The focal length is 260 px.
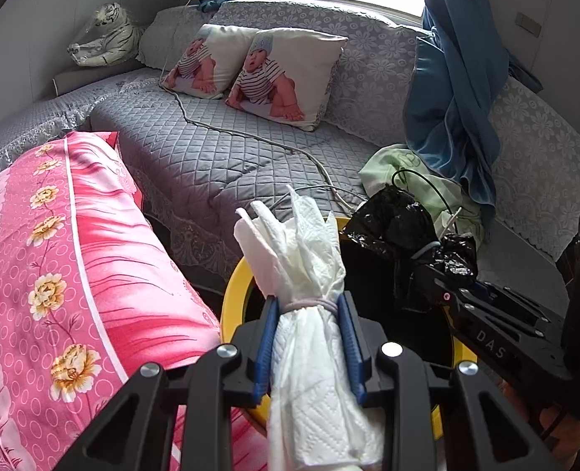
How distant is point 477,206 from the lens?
509mm

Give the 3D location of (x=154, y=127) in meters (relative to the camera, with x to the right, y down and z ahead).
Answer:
(-0.410, -0.321, 0.644)

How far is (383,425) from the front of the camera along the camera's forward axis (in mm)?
59

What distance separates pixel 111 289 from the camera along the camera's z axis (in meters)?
0.176

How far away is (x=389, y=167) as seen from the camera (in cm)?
54.2

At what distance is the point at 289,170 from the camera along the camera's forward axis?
0.568m

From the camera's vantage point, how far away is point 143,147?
0.582 m

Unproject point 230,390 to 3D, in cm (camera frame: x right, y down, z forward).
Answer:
(-1.8, 4.5, 6.4)

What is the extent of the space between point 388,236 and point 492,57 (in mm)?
770

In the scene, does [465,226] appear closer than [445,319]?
No

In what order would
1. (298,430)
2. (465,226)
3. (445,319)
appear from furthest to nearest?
(465,226)
(445,319)
(298,430)

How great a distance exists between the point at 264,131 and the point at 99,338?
27.49 inches

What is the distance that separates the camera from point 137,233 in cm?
27.0

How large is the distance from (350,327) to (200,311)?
21.1 centimetres

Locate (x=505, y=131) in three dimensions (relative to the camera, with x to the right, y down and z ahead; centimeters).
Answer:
(67.9, -33.9, 55.5)

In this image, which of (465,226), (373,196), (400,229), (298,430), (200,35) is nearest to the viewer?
(298,430)

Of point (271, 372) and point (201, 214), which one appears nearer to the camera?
point (271, 372)

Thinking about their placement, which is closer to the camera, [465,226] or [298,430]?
[298,430]

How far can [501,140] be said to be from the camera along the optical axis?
0.569m

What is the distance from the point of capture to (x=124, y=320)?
162 mm

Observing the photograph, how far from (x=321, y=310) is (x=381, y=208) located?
0.144 meters

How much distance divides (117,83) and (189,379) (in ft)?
5.355

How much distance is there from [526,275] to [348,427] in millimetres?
760
